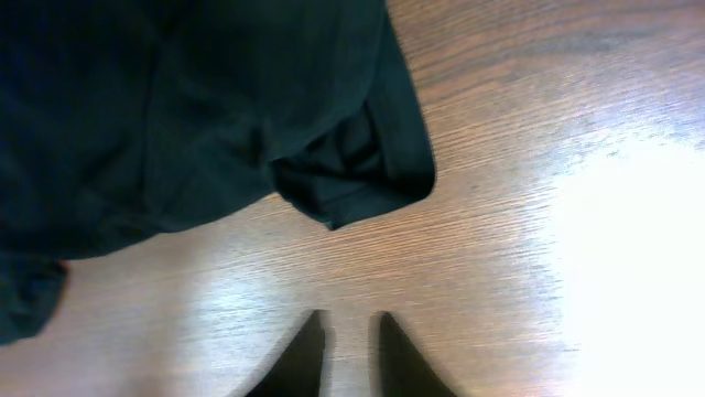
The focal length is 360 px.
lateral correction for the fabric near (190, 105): Left.
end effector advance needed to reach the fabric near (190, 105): 141 millimeters.
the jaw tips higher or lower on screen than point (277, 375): Higher.
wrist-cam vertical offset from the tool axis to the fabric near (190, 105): 33 millimeters up.
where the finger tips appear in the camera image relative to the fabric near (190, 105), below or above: Below.
